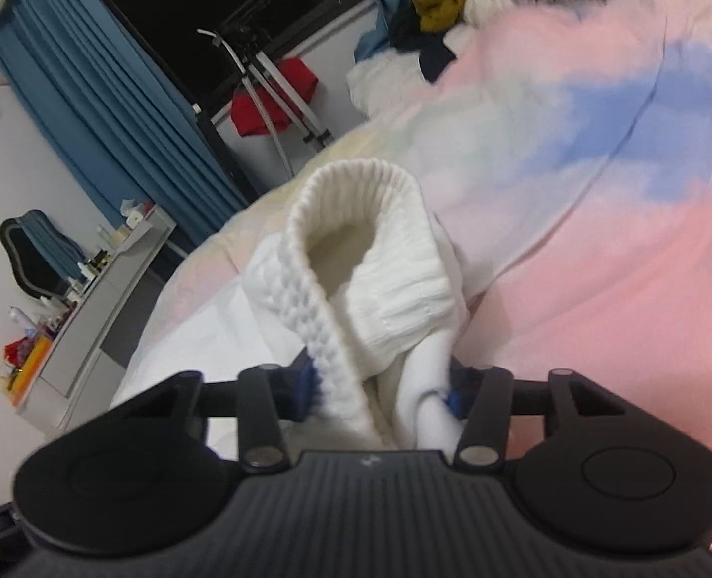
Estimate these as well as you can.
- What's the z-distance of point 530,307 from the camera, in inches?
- Approximately 7.9 in.
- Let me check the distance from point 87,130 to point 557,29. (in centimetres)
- Approximately 228.8 cm.
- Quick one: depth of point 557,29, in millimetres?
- Approximately 365 mm.
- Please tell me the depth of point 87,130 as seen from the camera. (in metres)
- Approximately 1.582 m.
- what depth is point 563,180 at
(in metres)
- Approximately 0.252 m.
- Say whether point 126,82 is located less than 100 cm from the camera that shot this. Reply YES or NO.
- NO.
